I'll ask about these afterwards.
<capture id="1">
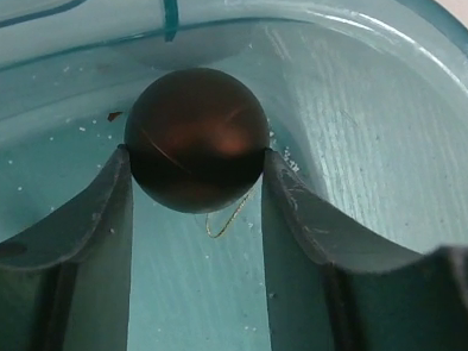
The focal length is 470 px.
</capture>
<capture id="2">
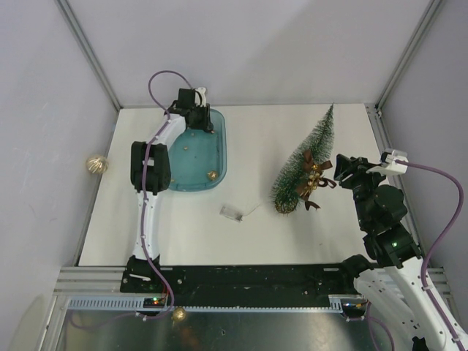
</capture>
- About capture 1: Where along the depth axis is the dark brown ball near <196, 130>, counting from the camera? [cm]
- Estimated at 13.6 cm.
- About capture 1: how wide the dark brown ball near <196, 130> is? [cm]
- That'd be about 4.5 cm.
